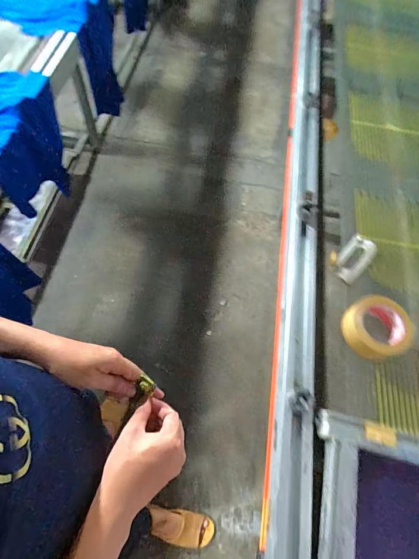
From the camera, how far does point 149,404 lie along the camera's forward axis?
43.6cm

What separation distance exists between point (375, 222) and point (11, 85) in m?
1.055

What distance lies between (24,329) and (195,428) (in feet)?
3.766

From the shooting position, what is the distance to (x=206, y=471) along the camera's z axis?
131.9cm

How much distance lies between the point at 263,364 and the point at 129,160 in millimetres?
1396

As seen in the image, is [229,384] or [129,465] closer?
[129,465]

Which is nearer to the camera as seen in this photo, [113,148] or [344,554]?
[344,554]

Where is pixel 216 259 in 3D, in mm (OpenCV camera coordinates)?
(39, -108, 1749)

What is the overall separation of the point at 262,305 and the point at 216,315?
220mm

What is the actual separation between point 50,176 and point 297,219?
0.714 m

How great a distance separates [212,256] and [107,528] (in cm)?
148.8

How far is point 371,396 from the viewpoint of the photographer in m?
0.612

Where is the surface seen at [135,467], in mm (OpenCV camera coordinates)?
(-81, 206, 359)

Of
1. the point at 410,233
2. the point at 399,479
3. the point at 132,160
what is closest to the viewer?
the point at 399,479

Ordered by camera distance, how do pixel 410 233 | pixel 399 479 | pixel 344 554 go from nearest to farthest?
pixel 344 554 → pixel 399 479 → pixel 410 233

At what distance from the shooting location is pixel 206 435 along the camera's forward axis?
4.544 feet

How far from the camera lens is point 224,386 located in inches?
56.49

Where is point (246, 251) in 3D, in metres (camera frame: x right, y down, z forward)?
(0.191, -0.145, 1.710)

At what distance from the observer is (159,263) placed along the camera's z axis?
1715 millimetres

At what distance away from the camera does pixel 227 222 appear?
1.851 meters

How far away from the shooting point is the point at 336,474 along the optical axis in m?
0.488

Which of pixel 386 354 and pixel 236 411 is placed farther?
pixel 236 411

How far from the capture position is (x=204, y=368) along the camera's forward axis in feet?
4.825
